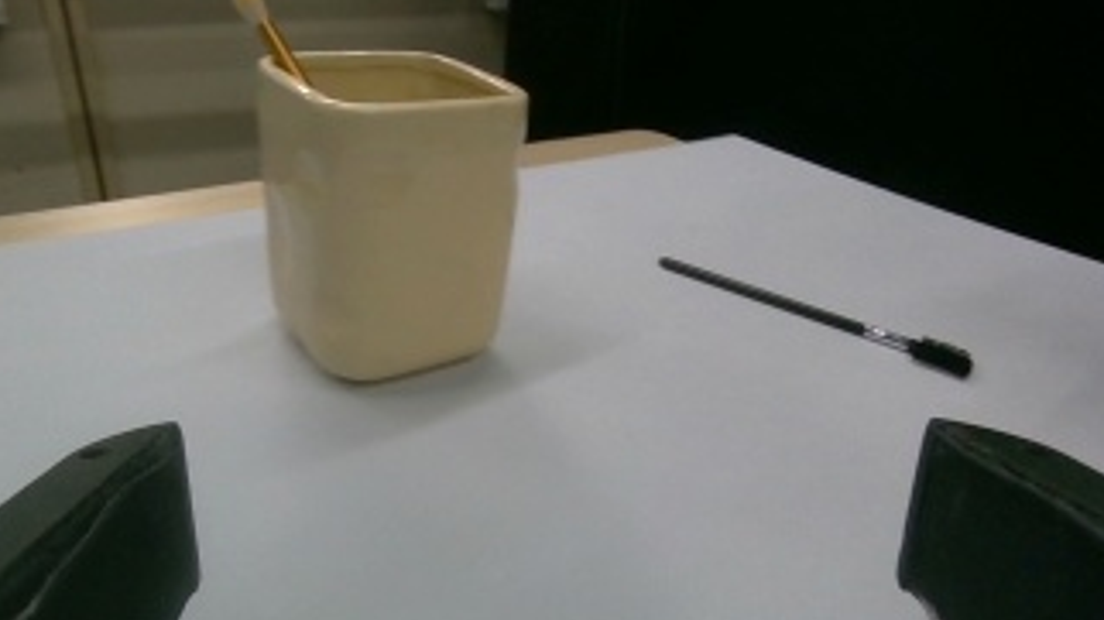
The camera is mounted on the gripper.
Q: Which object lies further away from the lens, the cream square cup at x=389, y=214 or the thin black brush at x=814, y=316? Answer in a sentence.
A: Between the cream square cup at x=389, y=214 and the thin black brush at x=814, y=316, the more distant from the lens is the thin black brush.
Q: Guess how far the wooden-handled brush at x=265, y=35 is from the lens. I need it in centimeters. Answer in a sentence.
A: From the viewpoint of this photo, the wooden-handled brush at x=265, y=35 is 27 centimeters away.
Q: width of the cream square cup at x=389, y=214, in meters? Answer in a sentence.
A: The cream square cup at x=389, y=214 is approximately 0.10 meters in width.
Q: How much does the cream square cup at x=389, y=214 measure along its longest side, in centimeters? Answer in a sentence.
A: The longest visible dimension of the cream square cup at x=389, y=214 is 13 centimeters.
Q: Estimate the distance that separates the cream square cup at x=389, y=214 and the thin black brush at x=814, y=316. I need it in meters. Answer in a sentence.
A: The direct distance between the cream square cup at x=389, y=214 and the thin black brush at x=814, y=316 works out to 0.24 meters.
